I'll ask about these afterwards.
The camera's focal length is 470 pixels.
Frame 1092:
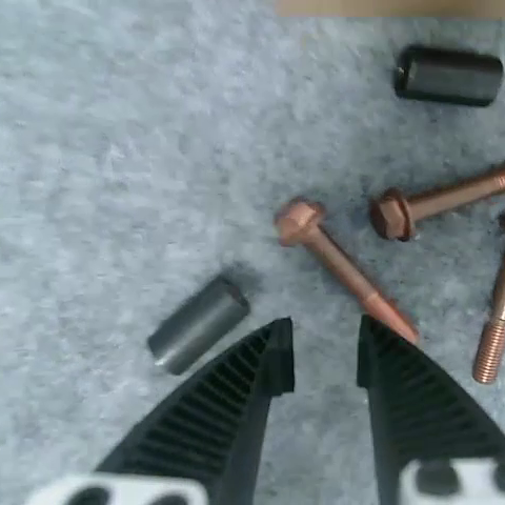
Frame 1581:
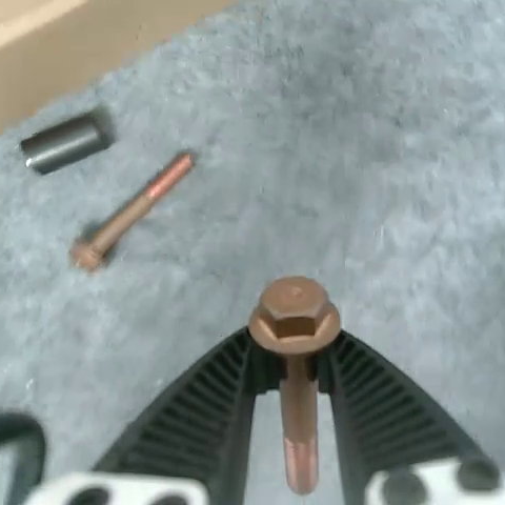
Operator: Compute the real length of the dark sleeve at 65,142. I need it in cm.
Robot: 4.2
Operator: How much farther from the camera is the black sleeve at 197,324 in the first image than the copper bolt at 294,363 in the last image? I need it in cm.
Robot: 4.8
